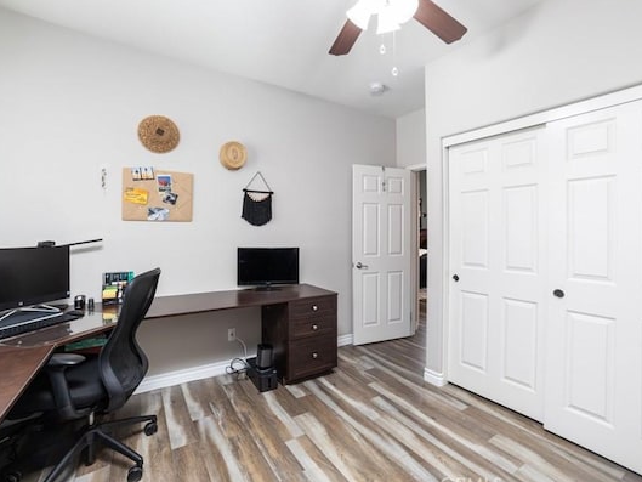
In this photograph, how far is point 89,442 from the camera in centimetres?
189

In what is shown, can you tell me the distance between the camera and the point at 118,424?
2.07m

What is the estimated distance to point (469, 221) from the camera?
250cm

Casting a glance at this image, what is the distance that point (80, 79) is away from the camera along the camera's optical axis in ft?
8.36

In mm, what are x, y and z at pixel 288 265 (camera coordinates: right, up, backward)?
(-306, -236, -3172)

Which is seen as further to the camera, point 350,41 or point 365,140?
point 365,140

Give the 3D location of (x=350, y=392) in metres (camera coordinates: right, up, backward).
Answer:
(0.25, -1.24, -2.62)

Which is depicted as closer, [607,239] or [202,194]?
[607,239]

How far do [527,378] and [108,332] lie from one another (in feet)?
9.13

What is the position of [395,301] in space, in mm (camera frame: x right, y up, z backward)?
(916, -737, -3849)

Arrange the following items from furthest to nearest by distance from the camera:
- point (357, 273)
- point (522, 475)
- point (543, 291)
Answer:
point (357, 273) → point (543, 291) → point (522, 475)

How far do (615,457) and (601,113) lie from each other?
1964 mm

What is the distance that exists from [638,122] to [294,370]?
2844 mm

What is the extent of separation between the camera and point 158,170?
2.79 m

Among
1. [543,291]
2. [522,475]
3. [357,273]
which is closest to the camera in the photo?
[522,475]

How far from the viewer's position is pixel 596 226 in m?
1.77

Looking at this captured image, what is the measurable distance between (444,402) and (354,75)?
9.64ft

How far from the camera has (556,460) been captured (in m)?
1.76

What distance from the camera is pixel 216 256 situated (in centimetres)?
304

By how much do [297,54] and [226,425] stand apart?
9.41 feet

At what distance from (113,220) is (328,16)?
2219 millimetres

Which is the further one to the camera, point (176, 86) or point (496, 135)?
point (176, 86)

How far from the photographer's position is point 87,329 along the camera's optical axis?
1.91m
